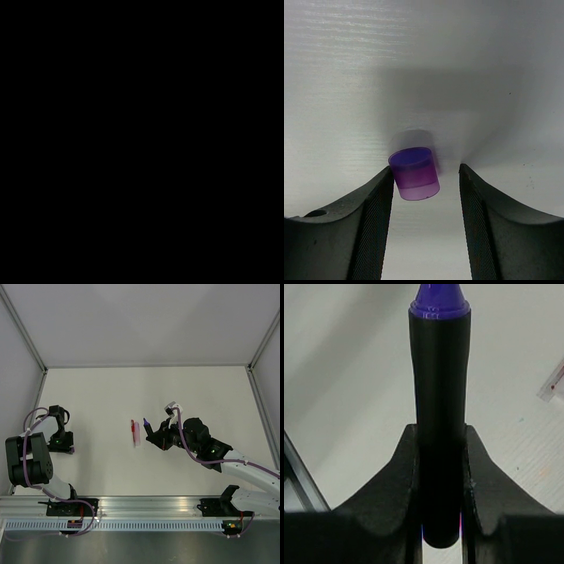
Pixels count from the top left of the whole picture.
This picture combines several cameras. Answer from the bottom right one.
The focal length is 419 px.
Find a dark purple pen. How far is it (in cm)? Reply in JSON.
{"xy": [441, 357], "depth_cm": 10.9}
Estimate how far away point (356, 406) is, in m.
0.425
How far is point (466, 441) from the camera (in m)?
0.125
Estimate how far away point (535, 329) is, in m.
0.364
